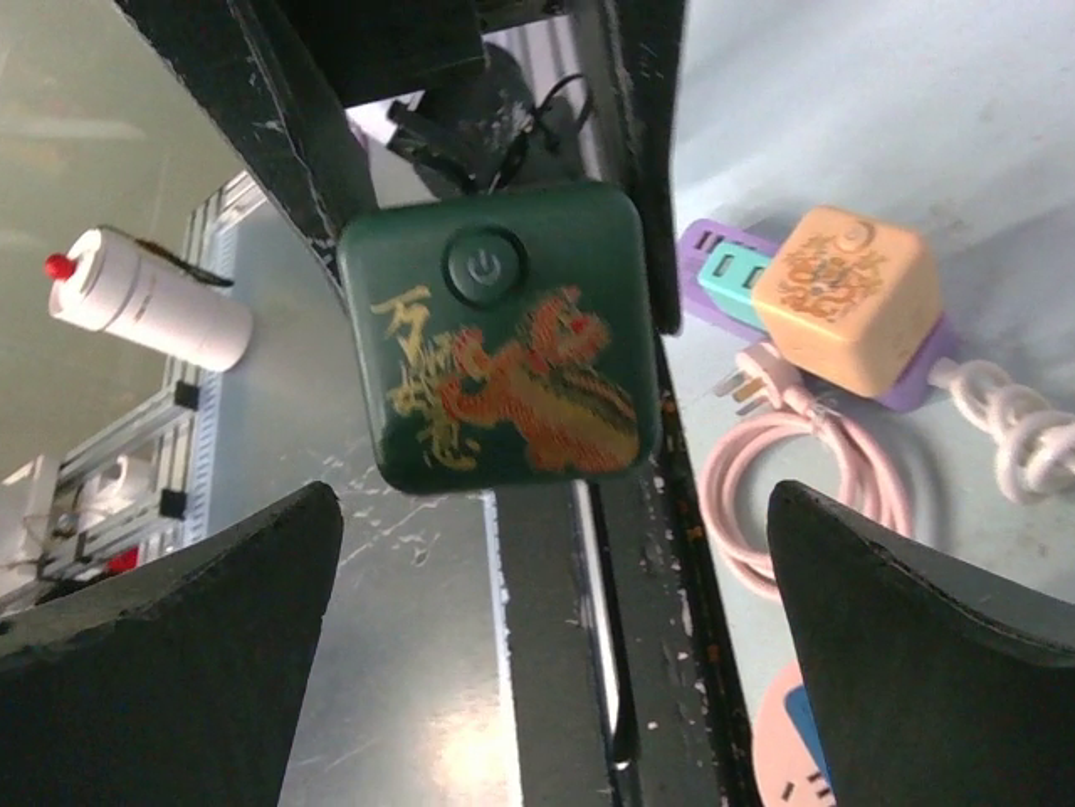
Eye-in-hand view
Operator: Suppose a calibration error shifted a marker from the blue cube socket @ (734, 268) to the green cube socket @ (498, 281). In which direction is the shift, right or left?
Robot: Left
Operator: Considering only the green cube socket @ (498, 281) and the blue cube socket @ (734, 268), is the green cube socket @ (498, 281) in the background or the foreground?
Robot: The foreground
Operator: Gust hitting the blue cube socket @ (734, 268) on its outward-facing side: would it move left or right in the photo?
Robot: Left
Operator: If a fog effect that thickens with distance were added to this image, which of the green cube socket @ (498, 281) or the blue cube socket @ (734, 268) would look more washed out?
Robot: The blue cube socket
